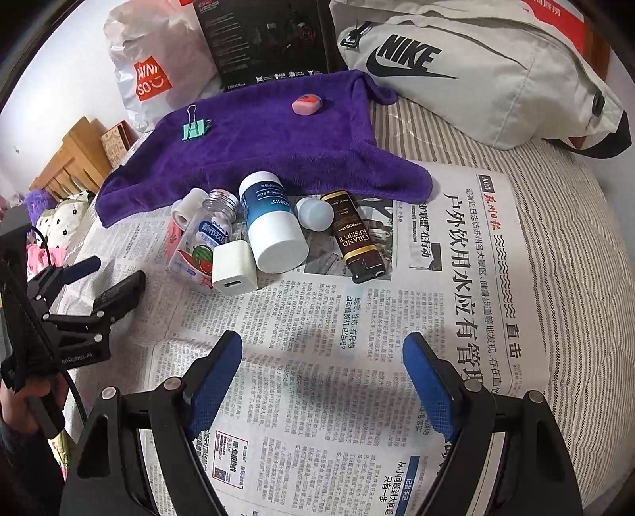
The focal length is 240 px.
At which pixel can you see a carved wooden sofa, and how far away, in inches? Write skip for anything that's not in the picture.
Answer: skip
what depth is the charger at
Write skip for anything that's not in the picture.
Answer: 5.9 inches
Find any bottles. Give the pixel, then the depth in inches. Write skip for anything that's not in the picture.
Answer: 274,222, 5.9 inches
